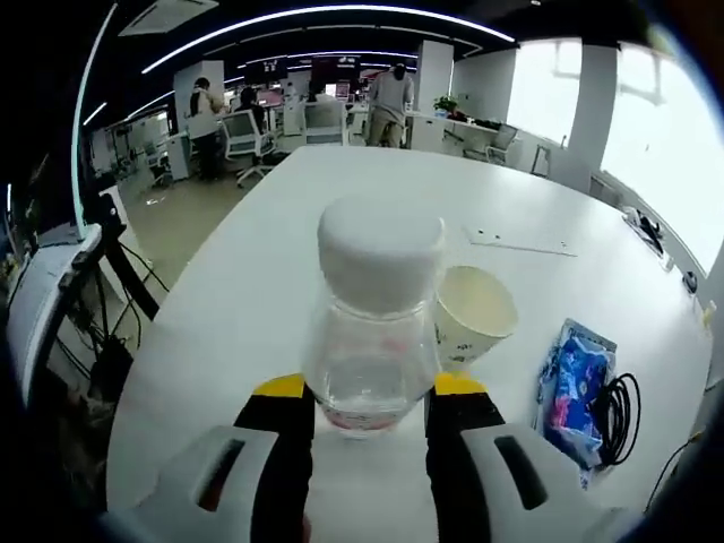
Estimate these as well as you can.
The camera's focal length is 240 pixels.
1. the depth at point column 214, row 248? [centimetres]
32.8
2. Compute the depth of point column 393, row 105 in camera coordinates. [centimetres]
209.7
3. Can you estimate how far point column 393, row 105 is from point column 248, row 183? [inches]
72.9
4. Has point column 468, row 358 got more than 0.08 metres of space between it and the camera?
yes
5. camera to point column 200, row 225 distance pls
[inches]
68.5
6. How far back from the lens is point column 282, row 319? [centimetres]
24.2
